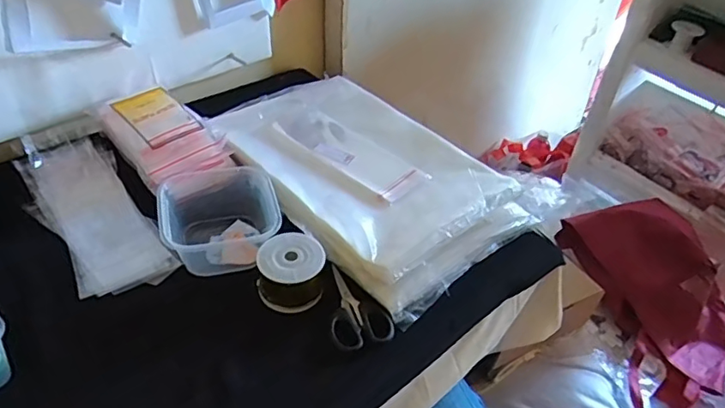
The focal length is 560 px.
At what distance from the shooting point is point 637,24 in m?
1.219

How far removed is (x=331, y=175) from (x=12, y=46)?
37.0cm

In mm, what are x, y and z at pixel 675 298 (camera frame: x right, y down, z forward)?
(660, 200, 1145)

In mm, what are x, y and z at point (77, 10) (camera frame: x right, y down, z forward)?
(-333, -227, 667)

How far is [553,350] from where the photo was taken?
1.069 m

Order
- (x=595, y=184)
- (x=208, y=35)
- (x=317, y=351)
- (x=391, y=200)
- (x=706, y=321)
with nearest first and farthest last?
(x=317, y=351)
(x=391, y=200)
(x=208, y=35)
(x=706, y=321)
(x=595, y=184)

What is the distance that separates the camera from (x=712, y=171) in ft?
4.194

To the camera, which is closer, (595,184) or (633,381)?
(633,381)

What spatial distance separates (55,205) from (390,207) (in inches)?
14.93

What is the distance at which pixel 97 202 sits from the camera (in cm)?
65.5

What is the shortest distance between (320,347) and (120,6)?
1.542 feet

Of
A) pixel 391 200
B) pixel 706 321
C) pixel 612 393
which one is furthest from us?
pixel 706 321

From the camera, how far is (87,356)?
0.520m

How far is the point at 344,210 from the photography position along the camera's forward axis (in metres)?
0.637

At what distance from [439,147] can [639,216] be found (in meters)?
0.735

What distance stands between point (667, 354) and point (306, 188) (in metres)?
0.928

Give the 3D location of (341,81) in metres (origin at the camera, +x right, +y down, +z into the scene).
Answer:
(-0.032, -0.186, 0.851)

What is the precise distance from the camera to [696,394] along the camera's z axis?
112.4cm

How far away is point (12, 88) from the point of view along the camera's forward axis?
25.81 inches

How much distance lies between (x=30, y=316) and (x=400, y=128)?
0.479 meters

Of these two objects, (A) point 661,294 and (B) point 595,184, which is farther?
(B) point 595,184

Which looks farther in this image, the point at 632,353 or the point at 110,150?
the point at 632,353

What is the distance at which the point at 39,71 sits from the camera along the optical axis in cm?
66.9
